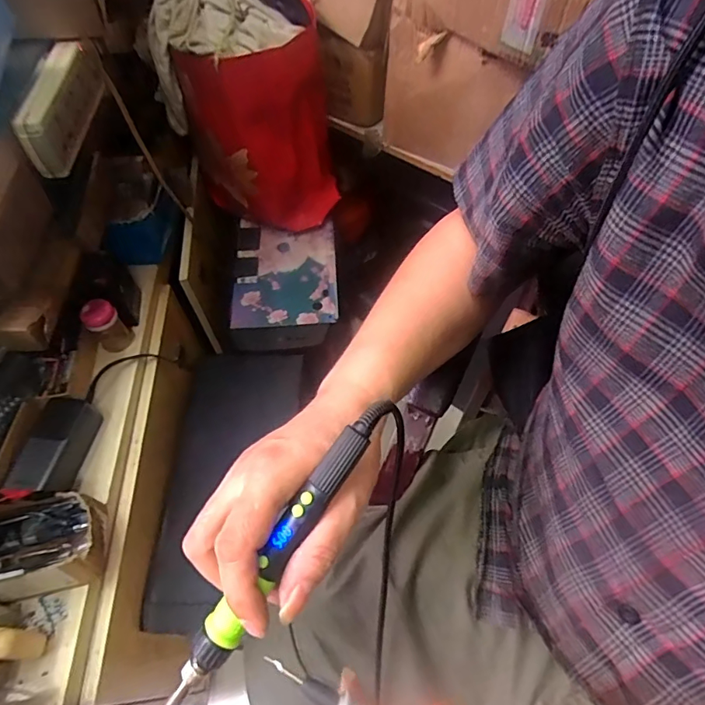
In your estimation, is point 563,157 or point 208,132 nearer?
point 563,157

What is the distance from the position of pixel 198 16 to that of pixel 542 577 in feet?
2.813

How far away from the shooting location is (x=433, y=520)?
17.87 inches

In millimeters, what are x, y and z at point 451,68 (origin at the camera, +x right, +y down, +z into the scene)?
(145, -420, 685)

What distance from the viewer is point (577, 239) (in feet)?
1.074

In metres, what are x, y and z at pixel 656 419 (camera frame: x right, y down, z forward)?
(0.182, 0.040, 0.288)

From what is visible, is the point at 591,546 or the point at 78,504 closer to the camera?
the point at 591,546

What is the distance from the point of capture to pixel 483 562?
43.4 centimetres

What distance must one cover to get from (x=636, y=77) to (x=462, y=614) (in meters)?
0.421

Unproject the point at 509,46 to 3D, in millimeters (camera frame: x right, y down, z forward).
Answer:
(195, -382, 579)

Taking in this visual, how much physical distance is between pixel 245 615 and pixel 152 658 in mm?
501

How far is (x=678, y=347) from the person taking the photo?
0.268 metres

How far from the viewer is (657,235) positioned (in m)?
0.251

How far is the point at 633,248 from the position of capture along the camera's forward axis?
25.9 cm

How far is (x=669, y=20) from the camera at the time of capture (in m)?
0.215

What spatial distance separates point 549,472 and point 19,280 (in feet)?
2.123

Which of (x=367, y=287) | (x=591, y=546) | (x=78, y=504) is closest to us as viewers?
(x=591, y=546)

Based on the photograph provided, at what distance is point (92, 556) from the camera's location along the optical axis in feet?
1.659

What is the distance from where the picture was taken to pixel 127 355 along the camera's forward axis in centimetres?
70.6

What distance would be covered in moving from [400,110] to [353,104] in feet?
0.509

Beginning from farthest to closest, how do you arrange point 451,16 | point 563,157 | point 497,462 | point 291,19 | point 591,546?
point 291,19 → point 451,16 → point 497,462 → point 591,546 → point 563,157

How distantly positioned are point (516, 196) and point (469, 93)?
49.6cm

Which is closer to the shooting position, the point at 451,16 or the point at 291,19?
the point at 451,16
